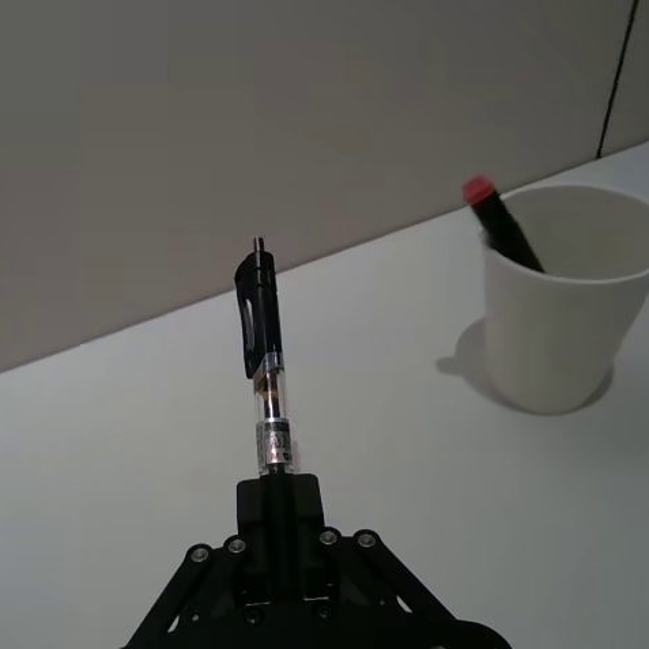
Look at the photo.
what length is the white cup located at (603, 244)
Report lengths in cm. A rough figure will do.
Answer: Approximately 12 cm
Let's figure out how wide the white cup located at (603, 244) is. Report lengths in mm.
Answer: Approximately 79 mm
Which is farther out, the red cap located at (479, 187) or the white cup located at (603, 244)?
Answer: The white cup
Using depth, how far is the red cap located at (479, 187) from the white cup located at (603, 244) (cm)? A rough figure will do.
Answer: Approximately 10 cm
